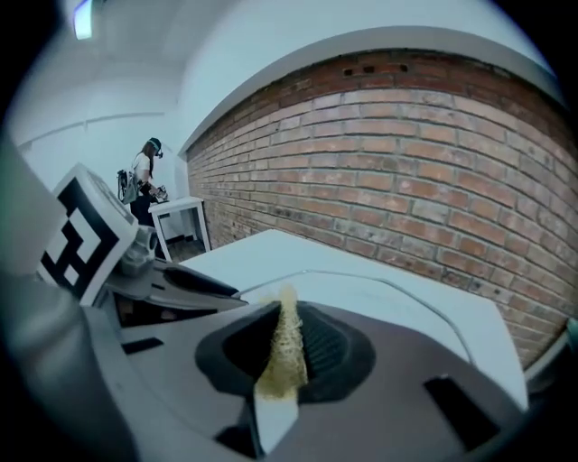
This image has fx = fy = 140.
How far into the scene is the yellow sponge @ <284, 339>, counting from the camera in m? Maybe 0.091 m.
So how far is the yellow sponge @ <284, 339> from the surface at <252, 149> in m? 0.832 m or so.
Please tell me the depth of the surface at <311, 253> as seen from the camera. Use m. It's about 0.397 m away.
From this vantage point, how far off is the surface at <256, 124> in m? Somewhere near 0.608 m.
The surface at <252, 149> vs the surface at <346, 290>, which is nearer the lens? The surface at <346, 290> is closest.
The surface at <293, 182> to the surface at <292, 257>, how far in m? I get 0.351 m.
